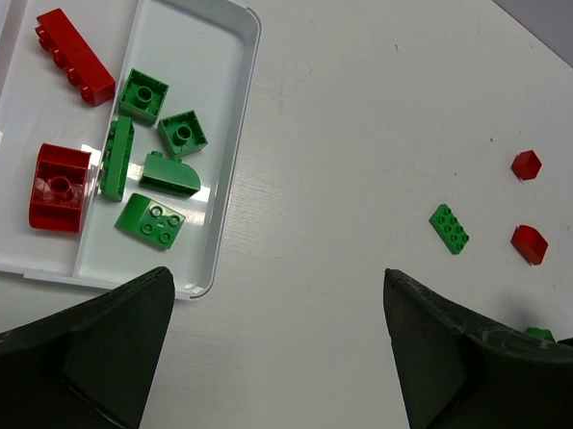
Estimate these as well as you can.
**Question:** How far left/right must the TCP travel to sit in line with the small green brick seen at x=444, y=221? Roughly is fine.
**Answer:** Laterally, the small green brick seen at x=444, y=221 lies away from the gripper tips by 8 inches to the right.

**Question:** In this picture, the white tray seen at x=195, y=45 is left of the gripper or right?
**Answer:** To bring the tool in line with the white tray, nudge it left.

**Question:** What's the depth of the small green brick seen at x=444, y=221 in this frame? Roughly is fine.
**Answer:** The small green brick seen at x=444, y=221 has a depth from the camera of 19 inches.

